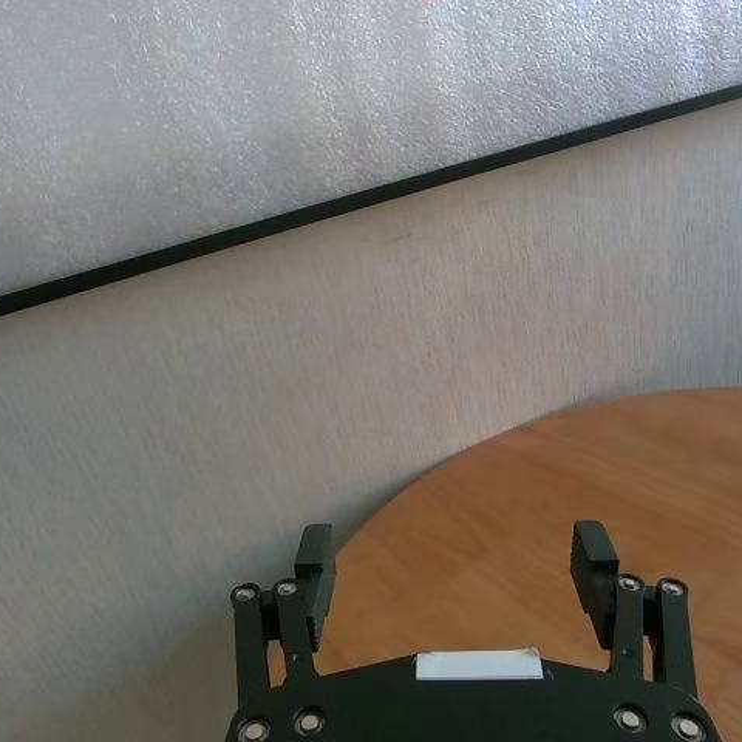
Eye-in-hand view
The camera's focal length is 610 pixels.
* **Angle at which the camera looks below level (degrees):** 24
